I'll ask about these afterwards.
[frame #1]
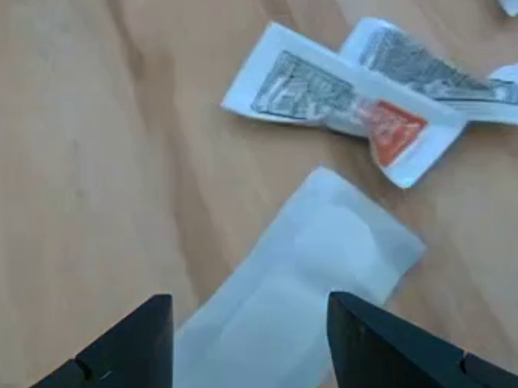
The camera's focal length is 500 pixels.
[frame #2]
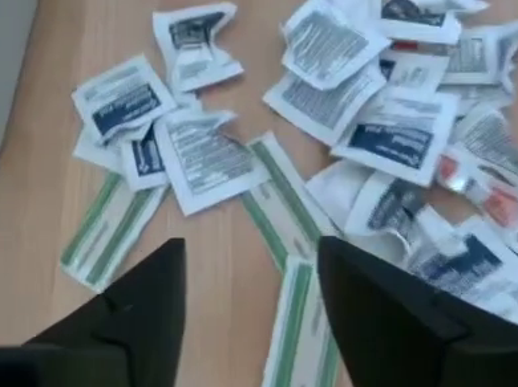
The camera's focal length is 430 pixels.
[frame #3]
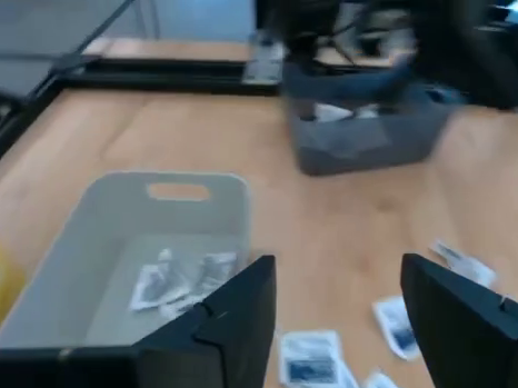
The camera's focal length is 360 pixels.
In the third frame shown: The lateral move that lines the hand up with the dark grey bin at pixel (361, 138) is 5.5 centimeters right.
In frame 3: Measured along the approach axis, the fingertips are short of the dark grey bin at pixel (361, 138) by 30.8 centimeters.
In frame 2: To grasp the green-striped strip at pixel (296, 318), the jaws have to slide right.
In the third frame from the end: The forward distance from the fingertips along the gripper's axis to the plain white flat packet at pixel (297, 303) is 1.4 centimeters.
